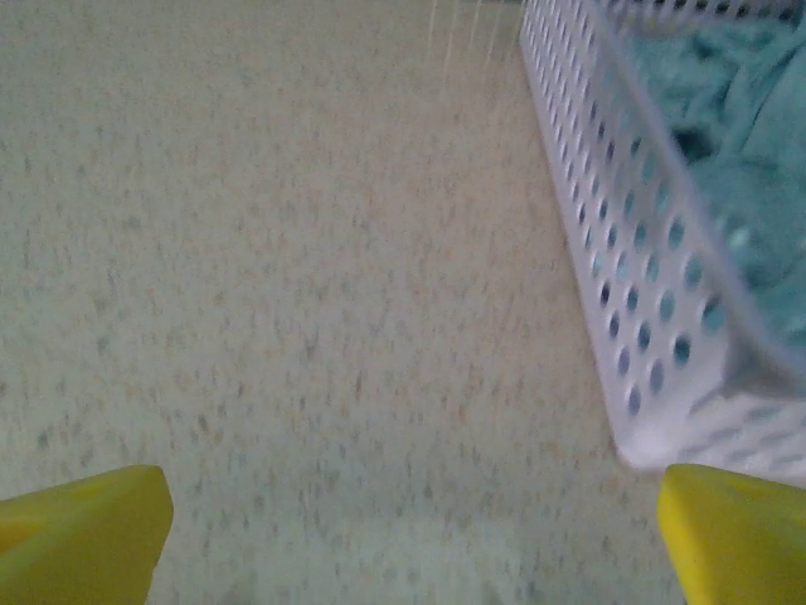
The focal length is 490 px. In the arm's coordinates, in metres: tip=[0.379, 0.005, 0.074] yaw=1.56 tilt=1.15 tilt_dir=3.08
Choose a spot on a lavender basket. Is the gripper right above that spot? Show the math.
Lavender basket: pixel (724, 178)
Spot straight below the gripper: (388, 566)
Offset right in the image ≈ 0.148 m
Offset up in the image ≈ 0.156 m
Image right, in the arm's axes = (cos(yaw), sin(yaw)) = (cos(1.56), sin(1.56)) = (0.011, 1.000)
Image up, in the arm's axes = (-sin(yaw), cos(yaw)) = (-1.000, 0.011)
Move = offset right × image right + offset up × image up = 0.148 × (0.011, 1.000) + 0.156 × (-1.000, 0.011) = (-0.154, 0.150) m
New position = tip + move = (0.379, 0.005) + (-0.154, 0.150) = (0.225, 0.155) m
Length of the move = √((-0.154)² + 0.150²) = 0.215 m
Lined up (within 0.02 m)? 0.215 ≥ 0.02, so no
